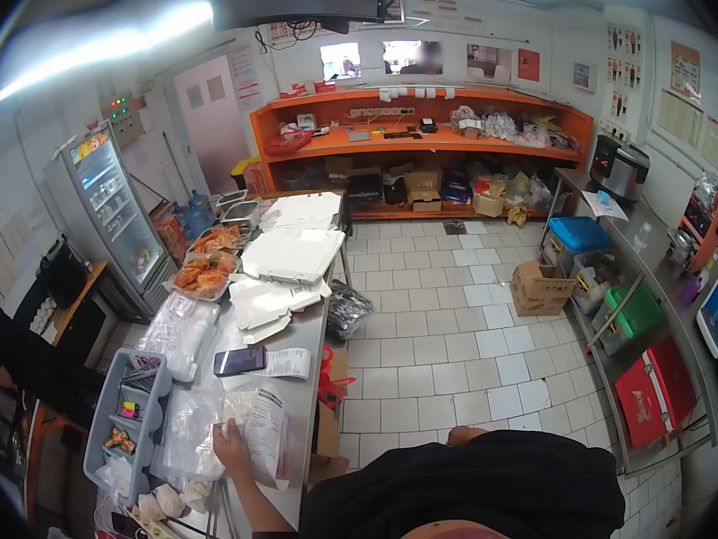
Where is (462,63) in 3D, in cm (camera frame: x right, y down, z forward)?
(107.2, -211.9, 212.0)

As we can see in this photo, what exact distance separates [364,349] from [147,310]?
186.9 centimetres

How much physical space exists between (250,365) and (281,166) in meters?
1.96

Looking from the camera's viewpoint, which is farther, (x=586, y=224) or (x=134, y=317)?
(x=134, y=317)

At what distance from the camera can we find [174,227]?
2.13m

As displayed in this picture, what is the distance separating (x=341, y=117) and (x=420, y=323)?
2.13m

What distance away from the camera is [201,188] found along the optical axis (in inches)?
112.30

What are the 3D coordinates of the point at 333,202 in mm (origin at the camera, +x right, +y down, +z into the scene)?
(-125, -318, 1295)

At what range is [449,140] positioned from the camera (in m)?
2.01

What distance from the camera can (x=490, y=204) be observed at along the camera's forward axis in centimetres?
220.3

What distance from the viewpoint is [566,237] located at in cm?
155.2

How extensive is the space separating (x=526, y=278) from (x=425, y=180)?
4.462 feet

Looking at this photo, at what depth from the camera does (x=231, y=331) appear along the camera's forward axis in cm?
82.5

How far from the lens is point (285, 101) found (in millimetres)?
2091

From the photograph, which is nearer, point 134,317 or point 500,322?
point 500,322

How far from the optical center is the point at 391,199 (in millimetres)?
2505

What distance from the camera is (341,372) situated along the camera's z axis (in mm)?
1224

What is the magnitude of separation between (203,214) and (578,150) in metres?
4.09

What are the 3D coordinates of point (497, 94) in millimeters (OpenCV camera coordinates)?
(1207, -1515, 1823)

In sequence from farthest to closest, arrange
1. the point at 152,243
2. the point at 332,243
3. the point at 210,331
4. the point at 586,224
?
1. the point at 152,243
2. the point at 586,224
3. the point at 332,243
4. the point at 210,331

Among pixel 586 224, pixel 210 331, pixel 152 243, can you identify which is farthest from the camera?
pixel 152 243

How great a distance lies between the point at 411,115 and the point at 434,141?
65.7cm
